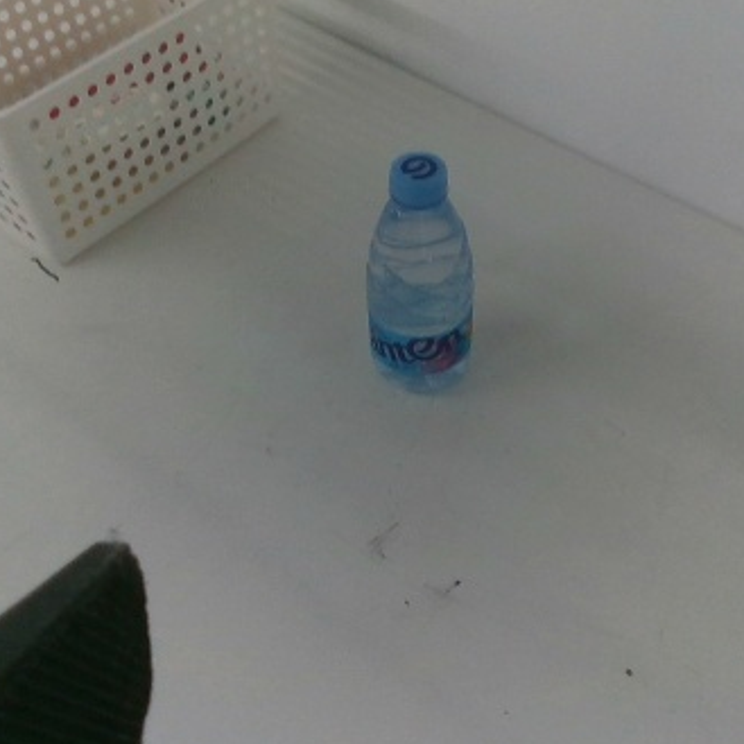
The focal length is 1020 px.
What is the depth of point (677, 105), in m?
0.74
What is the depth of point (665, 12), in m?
0.70
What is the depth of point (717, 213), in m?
0.78
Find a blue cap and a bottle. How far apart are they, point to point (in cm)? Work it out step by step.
Blue cap: at (417, 170), depth ~ 55.2 cm
Bottle: at (421, 265), depth ~ 57.9 cm
Offset in the image plane ~ 4.9 cm
Depth offset = 57.9 - 55.2 = 2.7 cm
Distance = sqrt(offset in the image plane**2 + depth offset**2) = sqrt(4.9**2 + 2.7**2) = 5.6 cm
